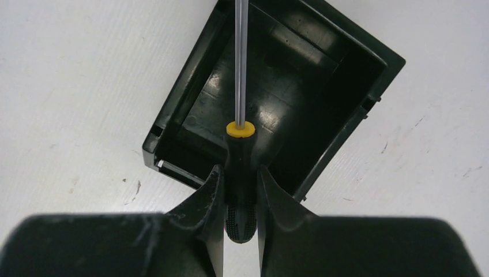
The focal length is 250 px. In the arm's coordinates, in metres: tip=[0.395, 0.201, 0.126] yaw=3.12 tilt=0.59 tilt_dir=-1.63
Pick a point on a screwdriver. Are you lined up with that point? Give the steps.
Screwdriver: at (240, 138)
Going straight down, the gripper lands at: (242, 170)
Offset right in the picture ≈ -0.001 m
Offset up in the picture ≈ 0.025 m
Picture right, in the arm's axes = (cos(yaw), sin(yaw)) = (cos(3.12), sin(3.12)) = (-1.000, 0.022)
Picture up, in the arm's axes = (-sin(yaw), cos(yaw)) = (-0.022, -1.000)
Move = offset right × picture right + offset up × picture up = -0.001 × (-1.000, 0.022) + 0.025 × (-0.022, -1.000) = (0.000, -0.025) m
Target = tip + move = (0.395, 0.201) + (0.000, -0.025) = (0.395, 0.176) m
Length of the move = √(0.000² + (-0.025)²) = 0.025 m
Lined up (within 0.02 m)? 0.025 ≥ 0.02, so no
